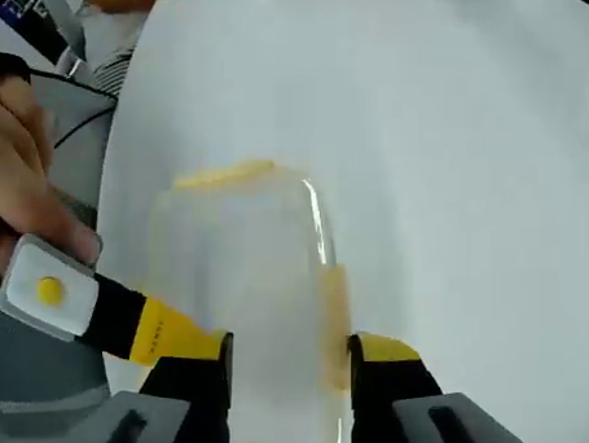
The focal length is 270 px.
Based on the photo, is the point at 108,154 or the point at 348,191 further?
the point at 108,154

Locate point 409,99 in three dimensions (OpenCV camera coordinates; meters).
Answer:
(0.105, -0.110, 0.215)

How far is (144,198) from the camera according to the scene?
242 millimetres

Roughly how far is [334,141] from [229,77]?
0.14 metres

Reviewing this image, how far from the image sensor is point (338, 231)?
0.665 ft

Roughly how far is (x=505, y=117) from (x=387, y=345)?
0.25 m

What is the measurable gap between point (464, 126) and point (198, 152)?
246 millimetres

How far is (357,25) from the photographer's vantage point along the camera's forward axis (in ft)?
0.81

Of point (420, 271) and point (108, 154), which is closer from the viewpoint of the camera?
point (420, 271)

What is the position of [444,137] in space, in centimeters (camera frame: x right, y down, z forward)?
(13.0, -7.1, 20.3)

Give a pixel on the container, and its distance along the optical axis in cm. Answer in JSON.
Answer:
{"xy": [250, 290], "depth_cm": 20.5}

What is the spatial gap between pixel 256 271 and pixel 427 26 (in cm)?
32.4

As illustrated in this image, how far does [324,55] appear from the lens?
0.793ft

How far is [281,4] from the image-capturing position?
275 millimetres

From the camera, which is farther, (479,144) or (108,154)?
(108,154)

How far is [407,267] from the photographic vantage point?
0.616 ft

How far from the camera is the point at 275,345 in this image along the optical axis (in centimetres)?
19.2

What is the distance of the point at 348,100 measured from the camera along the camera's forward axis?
22.5 centimetres
